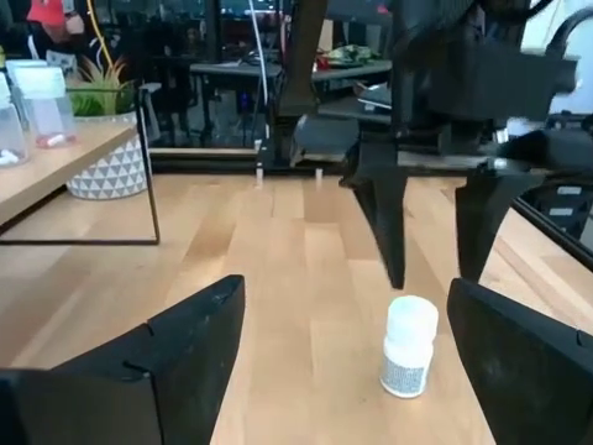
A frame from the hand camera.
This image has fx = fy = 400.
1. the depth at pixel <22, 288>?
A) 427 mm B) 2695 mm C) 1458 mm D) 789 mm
A
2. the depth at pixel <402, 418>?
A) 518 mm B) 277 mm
B
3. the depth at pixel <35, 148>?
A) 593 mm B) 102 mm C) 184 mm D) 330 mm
D
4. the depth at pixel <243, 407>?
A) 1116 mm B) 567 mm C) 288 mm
C
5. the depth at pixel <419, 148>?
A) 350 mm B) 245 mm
B
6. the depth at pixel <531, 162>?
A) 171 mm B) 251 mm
B
